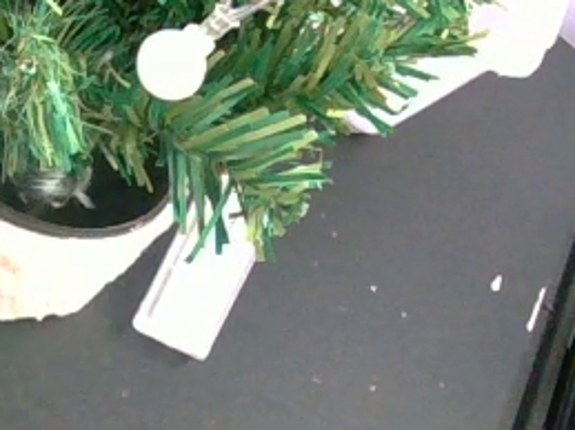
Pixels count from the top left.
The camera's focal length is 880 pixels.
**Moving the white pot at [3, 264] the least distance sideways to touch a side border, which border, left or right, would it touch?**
left

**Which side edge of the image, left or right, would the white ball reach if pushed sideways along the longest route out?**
right

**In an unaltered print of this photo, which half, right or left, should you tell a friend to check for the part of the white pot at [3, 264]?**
left

